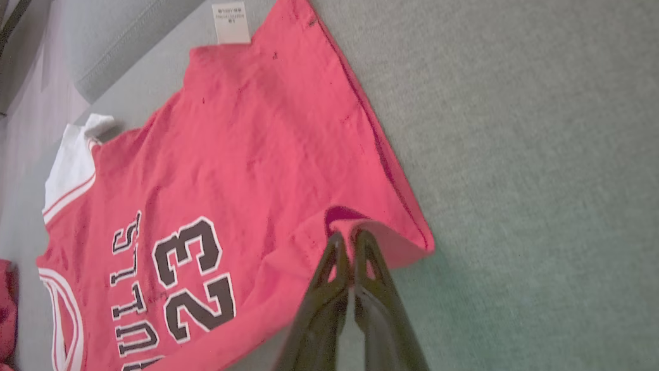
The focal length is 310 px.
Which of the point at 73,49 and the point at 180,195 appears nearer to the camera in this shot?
the point at 180,195

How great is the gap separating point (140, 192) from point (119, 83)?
219 millimetres

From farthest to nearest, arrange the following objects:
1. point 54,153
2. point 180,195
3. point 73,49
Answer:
point 73,49 > point 54,153 > point 180,195

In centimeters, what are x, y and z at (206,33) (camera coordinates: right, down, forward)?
(-11.9, -14.7, 32.4)

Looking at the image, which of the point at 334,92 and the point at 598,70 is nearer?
the point at 598,70

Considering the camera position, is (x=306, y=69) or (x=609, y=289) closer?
(x=609, y=289)

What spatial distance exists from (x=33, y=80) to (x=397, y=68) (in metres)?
2.22

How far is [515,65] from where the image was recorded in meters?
0.17

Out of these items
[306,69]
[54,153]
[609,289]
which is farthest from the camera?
[54,153]

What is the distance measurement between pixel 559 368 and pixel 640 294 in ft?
0.17

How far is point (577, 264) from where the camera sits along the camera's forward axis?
0.455 feet

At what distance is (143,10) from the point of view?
0.50 meters

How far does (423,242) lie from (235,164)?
0.478 ft

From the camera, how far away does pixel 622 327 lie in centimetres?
12.7

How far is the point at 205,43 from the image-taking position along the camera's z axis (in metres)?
0.32

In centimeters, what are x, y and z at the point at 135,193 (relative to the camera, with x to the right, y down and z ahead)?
(-17.9, 0.8, 29.7)

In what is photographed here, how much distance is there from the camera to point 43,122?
149.7cm

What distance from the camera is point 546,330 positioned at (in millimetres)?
140

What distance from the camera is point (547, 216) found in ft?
0.48

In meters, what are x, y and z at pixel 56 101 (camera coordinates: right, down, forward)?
(-1.229, -0.376, 1.471)

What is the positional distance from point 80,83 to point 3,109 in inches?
77.07

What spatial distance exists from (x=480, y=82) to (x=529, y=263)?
0.10 m

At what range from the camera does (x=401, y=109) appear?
19.5 centimetres
